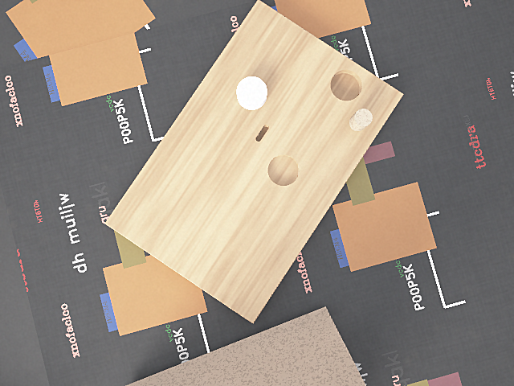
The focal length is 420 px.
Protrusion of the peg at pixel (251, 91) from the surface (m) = 0.009 metres
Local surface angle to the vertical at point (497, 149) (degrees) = 90 degrees
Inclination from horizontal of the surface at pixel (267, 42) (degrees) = 0 degrees
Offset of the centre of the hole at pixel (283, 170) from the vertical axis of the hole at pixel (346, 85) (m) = 0.077 metres
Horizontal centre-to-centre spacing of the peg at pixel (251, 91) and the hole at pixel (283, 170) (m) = 0.059 metres
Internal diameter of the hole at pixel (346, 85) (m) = 0.023 metres
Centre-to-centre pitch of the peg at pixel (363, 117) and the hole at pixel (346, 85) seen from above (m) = 0.029 metres
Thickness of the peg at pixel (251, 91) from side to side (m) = 0.022 metres
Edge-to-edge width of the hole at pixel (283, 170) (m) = 0.022 metres
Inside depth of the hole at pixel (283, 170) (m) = 0.004 metres
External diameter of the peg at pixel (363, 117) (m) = 0.012 metres
